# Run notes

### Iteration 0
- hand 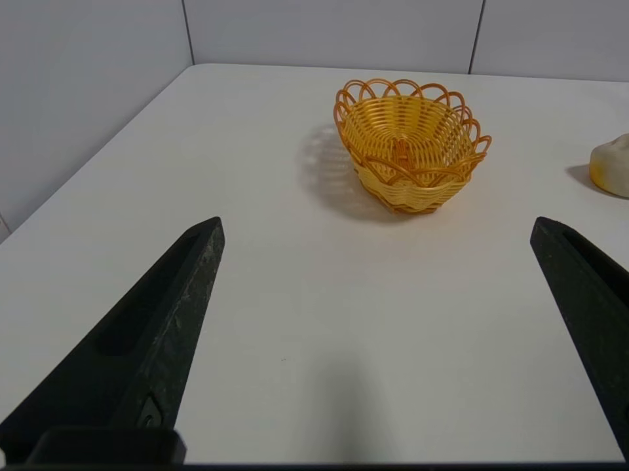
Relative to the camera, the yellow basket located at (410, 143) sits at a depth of 15.3 in.
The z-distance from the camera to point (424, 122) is 15.4 in.

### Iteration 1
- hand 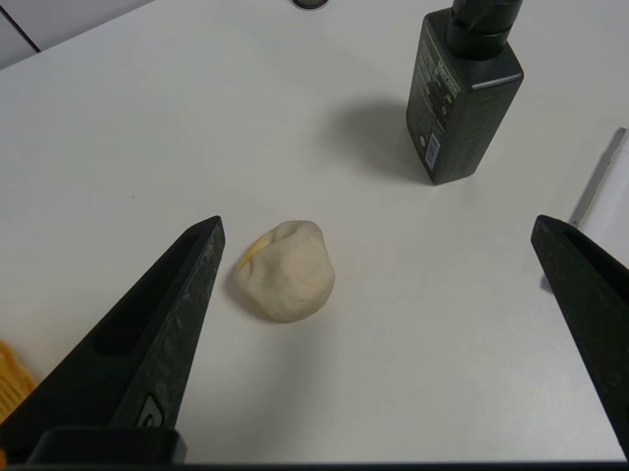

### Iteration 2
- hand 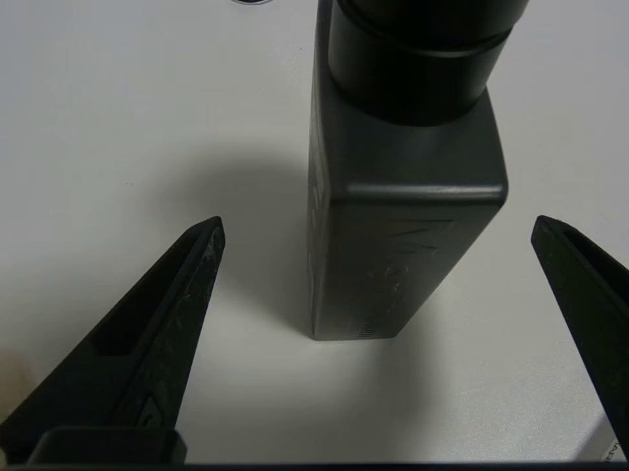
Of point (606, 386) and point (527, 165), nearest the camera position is point (606, 386).
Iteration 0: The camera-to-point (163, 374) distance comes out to 3.2 in.
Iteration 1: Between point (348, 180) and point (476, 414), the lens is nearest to point (476, 414).
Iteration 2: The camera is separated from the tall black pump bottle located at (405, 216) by 3.2 in.
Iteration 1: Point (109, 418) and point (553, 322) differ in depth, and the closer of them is point (109, 418).
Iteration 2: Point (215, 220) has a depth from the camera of 4.8 in.
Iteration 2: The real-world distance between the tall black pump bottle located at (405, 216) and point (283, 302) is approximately 4.0 in.
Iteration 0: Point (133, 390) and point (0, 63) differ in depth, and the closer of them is point (133, 390).
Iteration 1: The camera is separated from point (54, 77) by 14.7 in.
